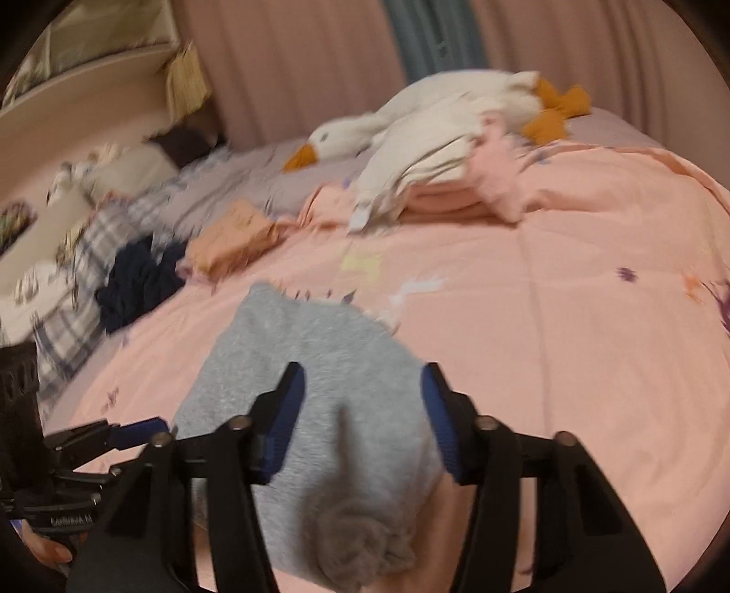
How far is the dark navy garment @ (137, 283) away from the surface at (494, 305)?
1: 181.3cm
2: 62.7cm
3: 106.6cm
Answer: 2
How far apart, point to point, are the surface at (580, 217) and the surface at (583, 429)?
1: 19.5cm
2: 53.0cm
3: 87.3cm
4: 32.2cm
Answer: 4
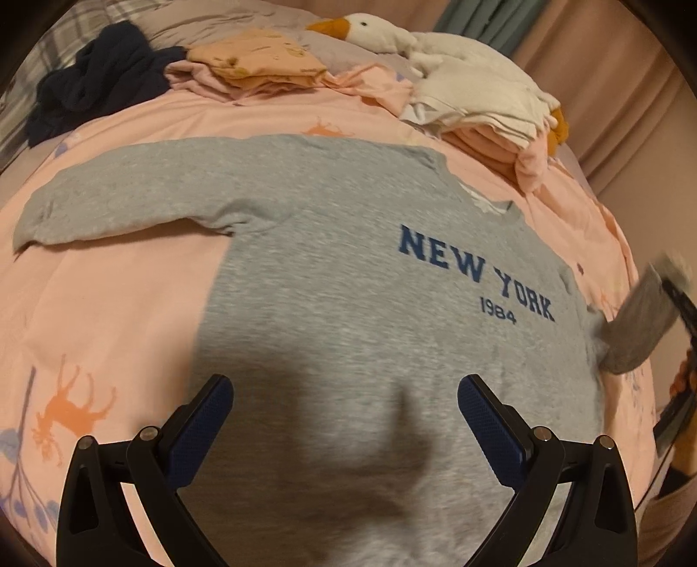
How far is the grey sweatshirt @ (330, 271) away from the surface at (284, 416)?
1: 9.7cm
2: 6.7cm
Answer: 1
How far apart, point to point, are the surface at (555, 261) and the pink bedcover @ (130, 305)?
1: 34.5cm
2: 50.5cm
Answer: 2
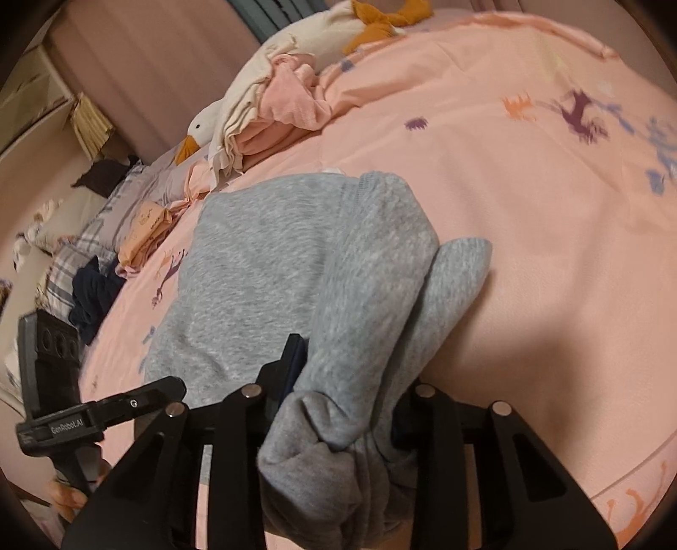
How far is the white goose plush @ (203, 125) away from the surface at (514, 103)?
1: 28.1cm
2: 49.3cm
3: 86.5cm
4: 151.9cm
Answer: 3
How far apart, point to point, are the surface at (331, 308) and the surface at (458, 220)?
1: 11.1cm
2: 7.6cm
Answer: 1
